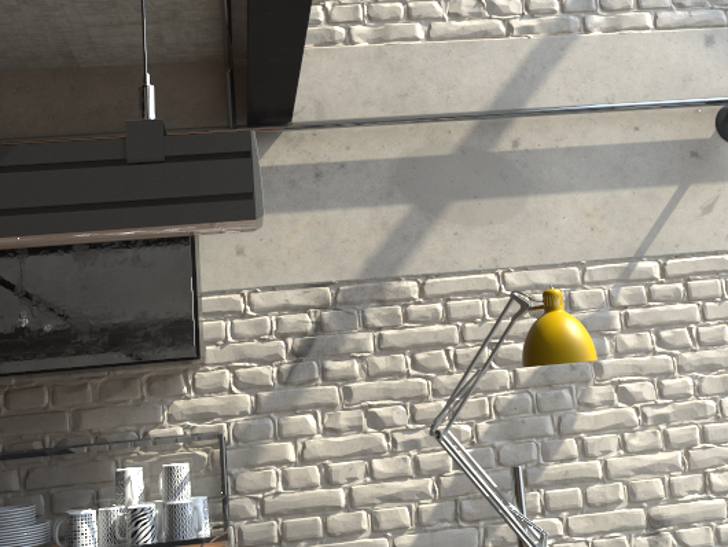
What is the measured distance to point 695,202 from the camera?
13.4ft

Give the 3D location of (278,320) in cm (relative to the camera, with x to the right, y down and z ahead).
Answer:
(-27, 14, 391)

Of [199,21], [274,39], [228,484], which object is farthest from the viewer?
[228,484]

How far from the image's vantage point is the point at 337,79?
13.1 ft

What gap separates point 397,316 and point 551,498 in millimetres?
744

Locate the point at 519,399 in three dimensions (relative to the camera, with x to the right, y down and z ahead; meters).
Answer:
(0.50, 0.40, 3.96)

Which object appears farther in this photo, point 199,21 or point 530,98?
point 530,98

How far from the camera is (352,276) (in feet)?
12.9

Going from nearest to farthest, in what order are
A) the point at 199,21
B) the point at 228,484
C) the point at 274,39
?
the point at 274,39 < the point at 199,21 < the point at 228,484

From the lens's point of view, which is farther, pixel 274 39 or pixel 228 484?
pixel 228 484

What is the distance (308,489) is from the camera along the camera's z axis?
3881 mm

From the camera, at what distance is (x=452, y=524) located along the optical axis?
3.91 metres

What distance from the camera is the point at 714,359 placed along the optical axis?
4.03 meters

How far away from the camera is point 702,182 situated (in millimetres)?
4087

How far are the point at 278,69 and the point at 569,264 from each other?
1.28 meters

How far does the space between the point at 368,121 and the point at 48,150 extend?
242 cm

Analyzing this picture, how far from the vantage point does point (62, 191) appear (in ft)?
5.19

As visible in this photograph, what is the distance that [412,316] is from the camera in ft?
13.0

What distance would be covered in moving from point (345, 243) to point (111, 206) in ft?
7.81

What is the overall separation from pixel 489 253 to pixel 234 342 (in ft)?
2.84

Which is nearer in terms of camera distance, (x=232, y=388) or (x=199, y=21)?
(x=199, y=21)

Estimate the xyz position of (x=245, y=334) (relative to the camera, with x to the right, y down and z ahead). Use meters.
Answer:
(-0.37, 0.19, 3.90)

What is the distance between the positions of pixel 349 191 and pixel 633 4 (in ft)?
3.95
